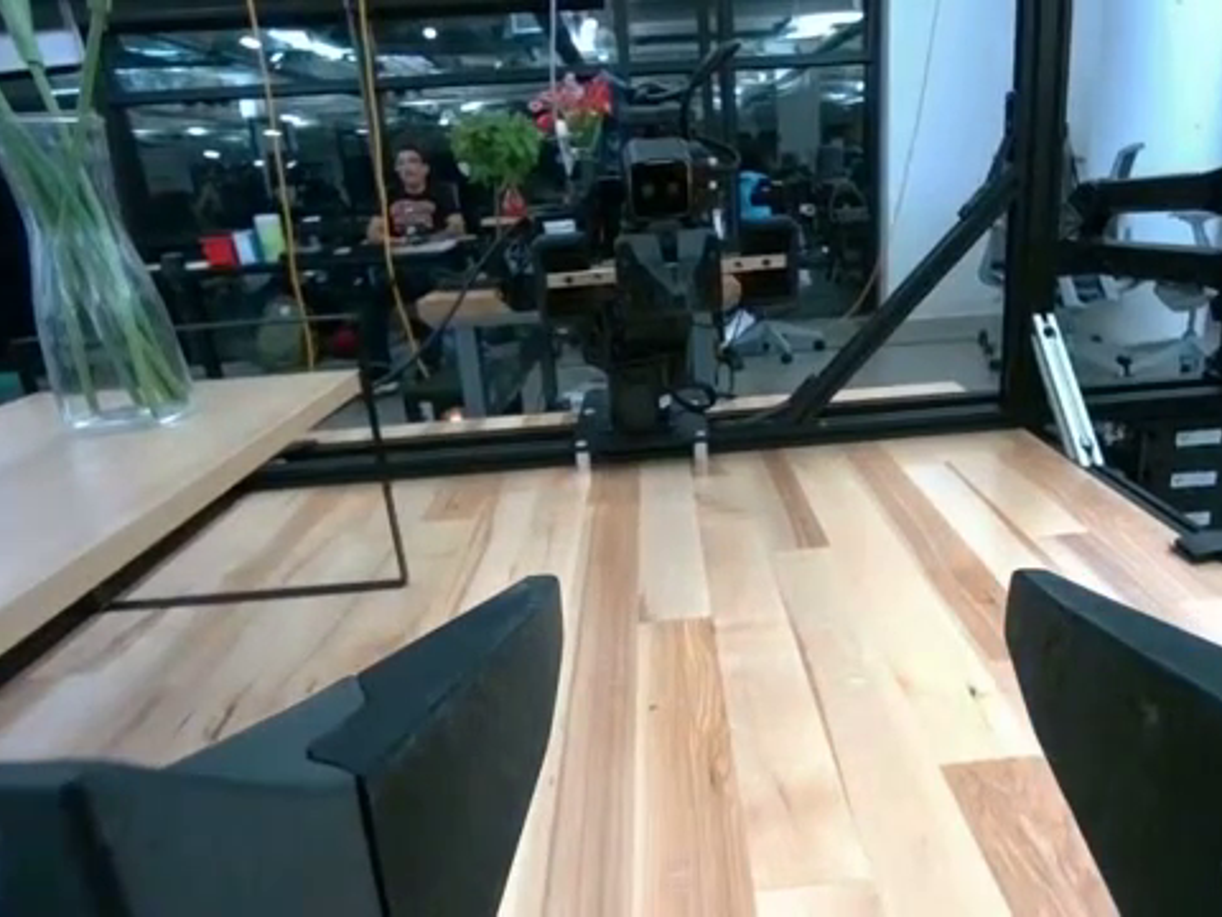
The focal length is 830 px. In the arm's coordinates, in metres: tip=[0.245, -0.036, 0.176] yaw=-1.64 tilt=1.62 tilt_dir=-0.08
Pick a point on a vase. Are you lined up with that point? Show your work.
Vase: at (113, 357)
Spot straight below the gripper: below the image
Offset right in the image ≈ -0.303 m
Offset up in the image ≈ 0.297 m
Image right, in the arm's axes = (cos(yaw), sin(yaw)) = (cos(-1.64), sin(-1.64)) = (-0.069, -0.998)
Image up, in the arm's axes = (-sin(yaw), cos(yaw)) = (0.998, -0.069)
Move = offset right × image right + offset up × image up = -0.303 × (-0.069, -0.998) + 0.297 × (0.998, -0.069) = (0.317, 0.282) m
New position = tip + move = (0.245, -0.036) + (0.317, 0.282) = (0.562, 0.246) m
Length of the move = √(0.317² + 0.282²) = 0.424 m
Lined up (within 0.02 m)? 0.424 ≥ 0.02, so no
